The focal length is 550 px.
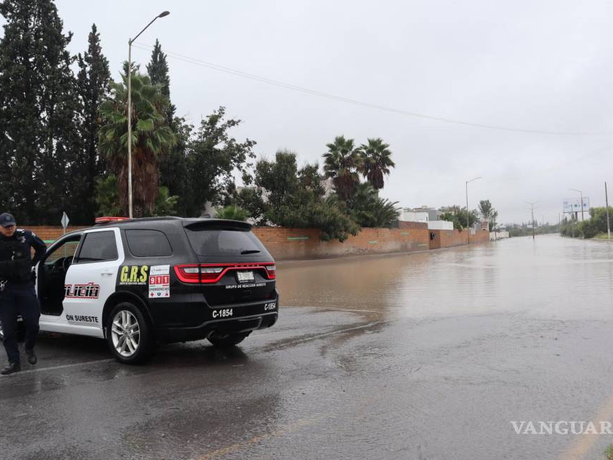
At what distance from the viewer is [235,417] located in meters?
4.61

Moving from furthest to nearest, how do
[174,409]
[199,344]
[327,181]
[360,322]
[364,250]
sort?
1. [327,181]
2. [364,250]
3. [360,322]
4. [199,344]
5. [174,409]

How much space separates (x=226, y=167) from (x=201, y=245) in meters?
33.1

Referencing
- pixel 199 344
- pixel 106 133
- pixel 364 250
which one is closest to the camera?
pixel 199 344

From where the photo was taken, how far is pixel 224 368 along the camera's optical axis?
6343 mm

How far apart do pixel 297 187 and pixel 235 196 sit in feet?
14.9

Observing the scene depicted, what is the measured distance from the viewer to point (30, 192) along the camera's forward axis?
3200 cm

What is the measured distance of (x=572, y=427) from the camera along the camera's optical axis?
4.44 m

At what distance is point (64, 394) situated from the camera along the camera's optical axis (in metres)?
5.26

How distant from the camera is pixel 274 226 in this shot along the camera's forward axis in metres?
37.4

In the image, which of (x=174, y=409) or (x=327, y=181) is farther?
(x=327, y=181)

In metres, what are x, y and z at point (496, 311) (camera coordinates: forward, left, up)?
(11.20, -3.82, -1.64)

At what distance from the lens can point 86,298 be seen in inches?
268

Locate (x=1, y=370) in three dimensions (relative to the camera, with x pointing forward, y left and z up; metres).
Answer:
(6.26, 3.54, -1.63)

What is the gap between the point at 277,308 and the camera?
23.5 feet

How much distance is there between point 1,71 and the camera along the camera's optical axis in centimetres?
3148

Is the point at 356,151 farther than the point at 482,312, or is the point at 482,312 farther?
the point at 356,151

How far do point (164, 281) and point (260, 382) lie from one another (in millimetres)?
1566

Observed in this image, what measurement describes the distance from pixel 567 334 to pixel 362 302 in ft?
18.2

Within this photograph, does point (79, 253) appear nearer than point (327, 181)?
Yes

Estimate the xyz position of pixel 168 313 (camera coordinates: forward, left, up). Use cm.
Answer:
(610, 154, -93)

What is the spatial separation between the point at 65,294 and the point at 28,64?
30.8 m

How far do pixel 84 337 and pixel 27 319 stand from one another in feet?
6.71
